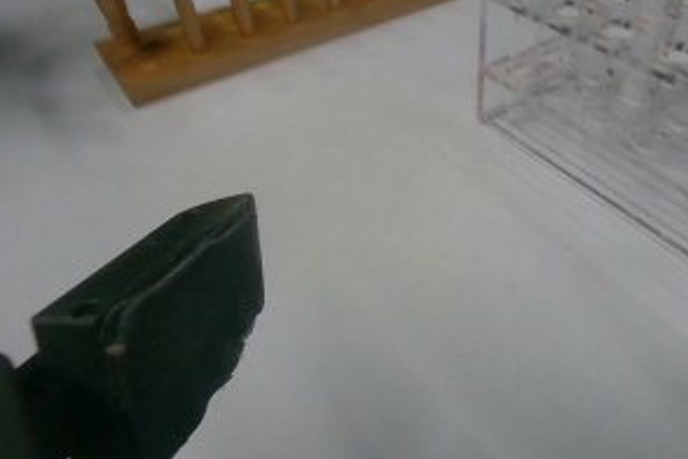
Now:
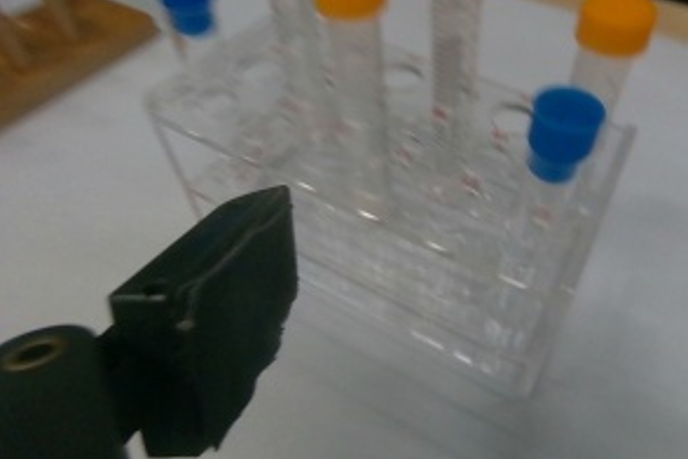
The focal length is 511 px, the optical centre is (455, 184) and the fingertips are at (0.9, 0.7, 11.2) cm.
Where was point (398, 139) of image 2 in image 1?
[686, 35]
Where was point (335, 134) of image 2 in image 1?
[630, 24]
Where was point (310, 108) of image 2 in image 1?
[607, 8]
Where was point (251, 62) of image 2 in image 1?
out of view
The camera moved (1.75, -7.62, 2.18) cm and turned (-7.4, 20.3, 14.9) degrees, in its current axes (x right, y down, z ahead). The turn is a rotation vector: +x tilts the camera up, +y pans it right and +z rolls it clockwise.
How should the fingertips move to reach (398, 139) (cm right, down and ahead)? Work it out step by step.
In image 1: (686, 35)
Lens distortion: small
Corrected for the turn = (686, 35) rotated by (7.4, -20.3, -14.9) degrees = (447, -56)
Parallax in y = -56 - 139 = -195 px
Pixels from centre = -56 - 184 = -240 px
Depth = (focal length × move down - pixels from centre × move ahead) / parallax = (511 × (-7.62) - (-240) × 2.18) / (-195) = (-3893.82 - (-523.2)) / (-195) = -3370.62 / (-195) = 17.3 cm
Right of the camera = (x - centre x) × depth / focal length = (398 - 455) × 17.3 / 511 = -1.9 cm
Down from the camera = (y - centre y) × depth / focal length = (139 - 184) × 17.3 / 511 = -1.5 cm
From the fingertips = (right, down, depth) - fingertips = (-1.9, -1.5, 17.3) - (0.9, 0.7, 11.2) = (-2.8, -2.2, 6.1) cm
If I closed now, would that point be between the fingertips? no
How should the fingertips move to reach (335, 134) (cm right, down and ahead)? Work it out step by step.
In image 1: (630, 24)
Lens distortion: small
Corrected for the turn = (630, 24) rotated by (7.4, -20.3, -14.9) degrees = (393, -61)
Parallax in y = -61 - 134 = -195 px
Pixels from centre = -61 - 184 = -245 px
Depth = (focal length × move down - pixels from centre × move ahead) / parallax = (511 × (-7.62) - (-245) × 2.18) / (-195) = (-3893.82 - (-534.1)) / (-195) = -3359.72 / (-195) = 17.2 cm
Right of the camera = (x - centre x) × depth / focal length = (335 - 455) × 17.2 / 511 = -4.0 cm
Down from the camera = (y - centre y) × depth / focal length = (134 - 184) × 17.2 / 511 = -1.7 cm
From the fingertips = (right, down, depth) - fingertips = (-4.0, -1.7, 17.2) - (0.9, 0.7, 11.2) = (-4.9, -2.4, 6.0) cm
If I closed now, would that point be between the fingertips? no
